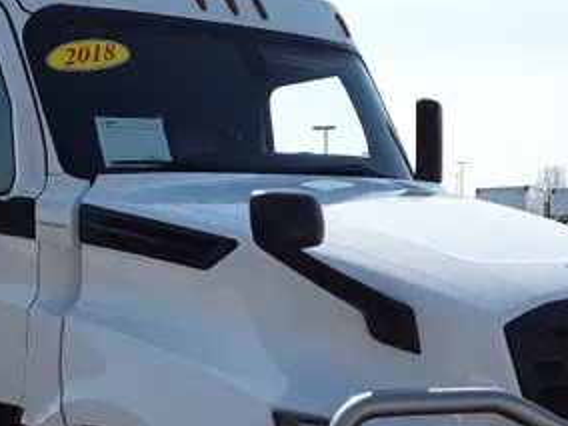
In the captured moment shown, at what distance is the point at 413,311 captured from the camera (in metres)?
3.56

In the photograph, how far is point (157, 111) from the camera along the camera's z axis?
4.81m

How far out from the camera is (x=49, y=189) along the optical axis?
178 inches

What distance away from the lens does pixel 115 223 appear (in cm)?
422

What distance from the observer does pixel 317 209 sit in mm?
3655

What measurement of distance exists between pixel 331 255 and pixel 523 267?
0.60 m

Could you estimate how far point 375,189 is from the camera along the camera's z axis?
4.98m

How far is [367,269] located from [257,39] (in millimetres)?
1965

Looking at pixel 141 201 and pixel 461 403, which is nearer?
pixel 461 403

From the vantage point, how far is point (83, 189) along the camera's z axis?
444cm

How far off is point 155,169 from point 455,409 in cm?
186

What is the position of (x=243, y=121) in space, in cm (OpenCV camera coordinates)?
(-17, -38, 510)

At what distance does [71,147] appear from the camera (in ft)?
14.9

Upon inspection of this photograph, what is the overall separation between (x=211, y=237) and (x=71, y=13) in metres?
1.39

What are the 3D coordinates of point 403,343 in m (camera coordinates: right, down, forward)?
(0.34, 0.38, 3.56)

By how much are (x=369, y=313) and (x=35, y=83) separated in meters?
1.79

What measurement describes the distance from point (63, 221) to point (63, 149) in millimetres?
308

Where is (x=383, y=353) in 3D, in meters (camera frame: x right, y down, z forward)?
(0.29, 0.41, 3.58)

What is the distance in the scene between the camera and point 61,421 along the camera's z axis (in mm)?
4206
